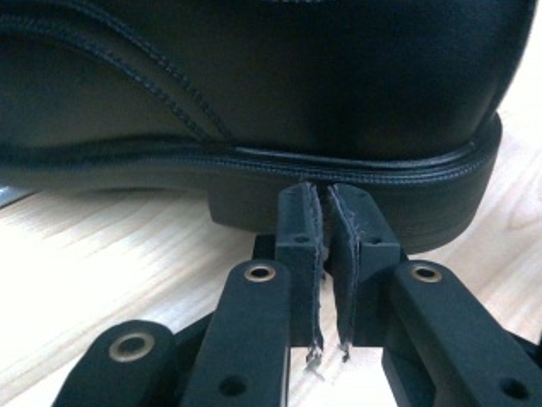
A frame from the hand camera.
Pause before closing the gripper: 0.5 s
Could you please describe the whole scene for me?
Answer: A black shoe with visible stitching and a thick heel rests on a pale, wood-grained surface. In front of it, a dark two-fingered gripper with worn, ragged pad edges points towards the heel.
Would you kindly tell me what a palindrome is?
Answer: A palindrome is a word or phrase that reads the same forwards and backwards, such as "level".
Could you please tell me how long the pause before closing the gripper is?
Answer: 0.5 seconds
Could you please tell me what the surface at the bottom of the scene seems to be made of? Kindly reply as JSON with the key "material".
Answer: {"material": "wood or a wood-look laminate"}
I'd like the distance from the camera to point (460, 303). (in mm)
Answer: 62 millimeters
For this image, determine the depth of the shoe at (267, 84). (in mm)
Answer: 117 millimeters
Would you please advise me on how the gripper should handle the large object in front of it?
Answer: Grip it gently but firmly by the thick heel, taking care not to scuff the smooth upper.
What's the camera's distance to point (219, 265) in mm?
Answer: 169 millimeters
